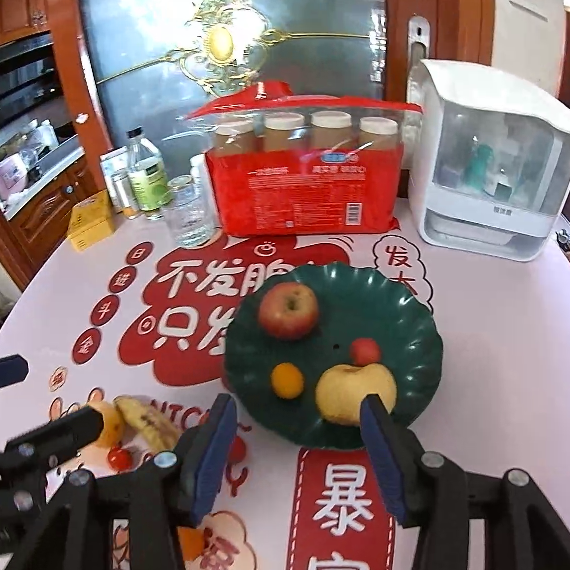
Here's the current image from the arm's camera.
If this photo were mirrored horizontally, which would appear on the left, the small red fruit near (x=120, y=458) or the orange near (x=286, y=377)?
the orange
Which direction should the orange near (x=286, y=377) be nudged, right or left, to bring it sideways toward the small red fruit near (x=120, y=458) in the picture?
left
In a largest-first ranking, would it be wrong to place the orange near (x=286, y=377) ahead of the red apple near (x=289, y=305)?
yes
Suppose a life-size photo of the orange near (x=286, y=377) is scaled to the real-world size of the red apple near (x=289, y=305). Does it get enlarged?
yes
